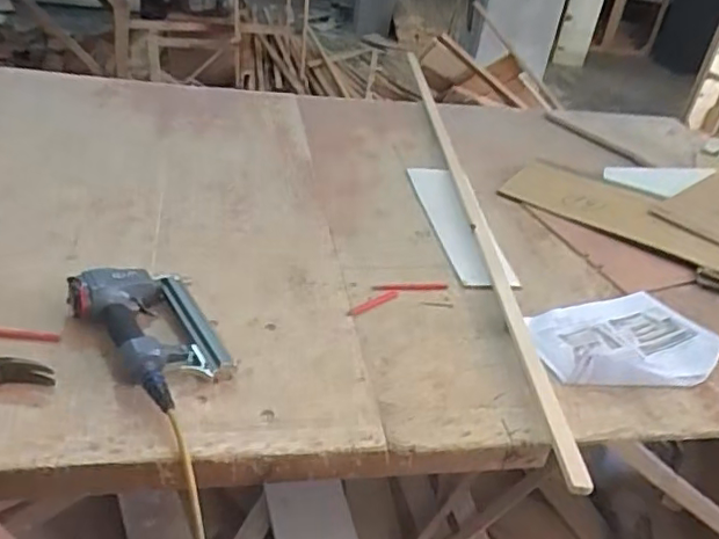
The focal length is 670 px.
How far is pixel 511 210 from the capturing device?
1351 millimetres

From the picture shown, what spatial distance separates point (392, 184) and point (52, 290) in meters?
0.67

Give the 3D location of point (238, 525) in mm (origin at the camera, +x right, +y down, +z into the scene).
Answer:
(-278, 589, 1550)

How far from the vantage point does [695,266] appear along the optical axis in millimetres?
1210

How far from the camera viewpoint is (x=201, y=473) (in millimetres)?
787

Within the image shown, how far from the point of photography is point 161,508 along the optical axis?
1566mm

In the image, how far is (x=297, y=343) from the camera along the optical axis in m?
0.98

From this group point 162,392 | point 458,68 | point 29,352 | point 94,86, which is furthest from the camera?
point 458,68

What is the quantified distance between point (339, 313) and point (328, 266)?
13.9cm

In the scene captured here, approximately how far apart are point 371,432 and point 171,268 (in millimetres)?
503

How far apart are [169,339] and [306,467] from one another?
0.27 m

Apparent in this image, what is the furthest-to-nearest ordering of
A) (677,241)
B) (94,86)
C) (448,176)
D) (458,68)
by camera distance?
(458,68), (94,86), (448,176), (677,241)

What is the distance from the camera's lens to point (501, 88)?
87.01 inches

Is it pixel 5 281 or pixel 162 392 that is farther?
pixel 5 281

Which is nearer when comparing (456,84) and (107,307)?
(107,307)

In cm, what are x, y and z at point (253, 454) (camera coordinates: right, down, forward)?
(-12.4, 21.8, 79.1)

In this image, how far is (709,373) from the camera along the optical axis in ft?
3.20

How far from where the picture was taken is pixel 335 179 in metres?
1.44

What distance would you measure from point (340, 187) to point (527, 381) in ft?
2.11

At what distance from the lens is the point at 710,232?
1.31m

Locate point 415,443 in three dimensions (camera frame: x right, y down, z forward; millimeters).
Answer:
(70, 216, 831)

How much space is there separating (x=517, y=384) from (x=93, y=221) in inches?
31.38

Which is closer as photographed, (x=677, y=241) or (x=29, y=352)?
(x=29, y=352)
